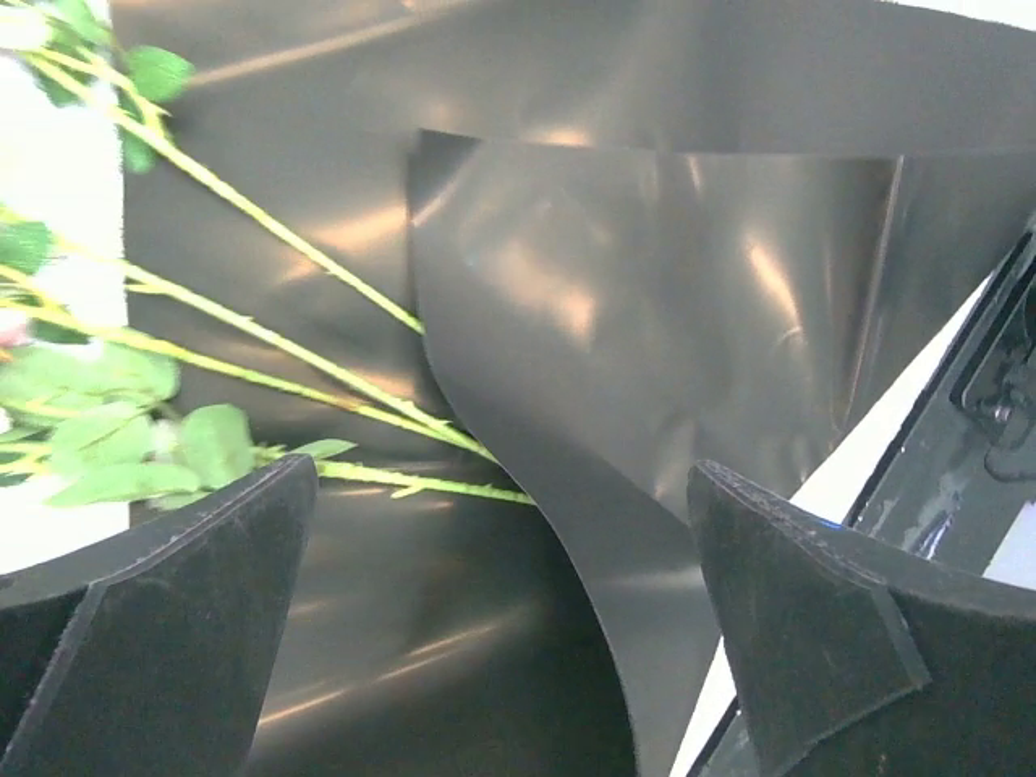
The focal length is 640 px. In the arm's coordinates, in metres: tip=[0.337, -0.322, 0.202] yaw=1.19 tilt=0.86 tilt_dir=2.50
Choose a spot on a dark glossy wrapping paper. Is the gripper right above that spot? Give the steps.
Dark glossy wrapping paper: at (750, 295)
Going straight down, the gripper lands at: (403, 410)
Offset right in the picture ≈ 0.199 m
Offset up in the picture ≈ 0.062 m
Picture right, in the arm's axes = (cos(yaw), sin(yaw)) = (cos(1.19), sin(1.19)) = (0.372, 0.928)
Picture up, in the arm's axes = (-sin(yaw), cos(yaw)) = (-0.928, 0.372)
Move = offset right × picture right + offset up × picture up = 0.199 × (0.372, 0.928) + 0.062 × (-0.928, 0.372) = (0.016, 0.208) m
Target = tip + move = (0.337, -0.322) + (0.016, 0.208) = (0.353, -0.114) m
Length of the move = √(0.016² + 0.208²) = 0.209 m
Lined up (within 0.02 m)? 0.209 ≥ 0.02, so no
